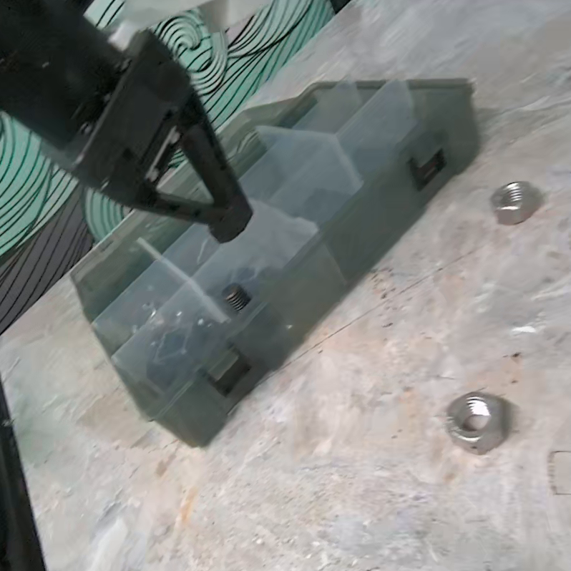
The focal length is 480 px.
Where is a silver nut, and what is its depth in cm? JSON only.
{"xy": [477, 413], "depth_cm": 22.7}
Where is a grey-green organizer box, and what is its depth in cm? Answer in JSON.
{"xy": [344, 157], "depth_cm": 36.5}
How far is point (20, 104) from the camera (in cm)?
21.1
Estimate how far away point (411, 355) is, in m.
0.277
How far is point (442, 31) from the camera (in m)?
0.520
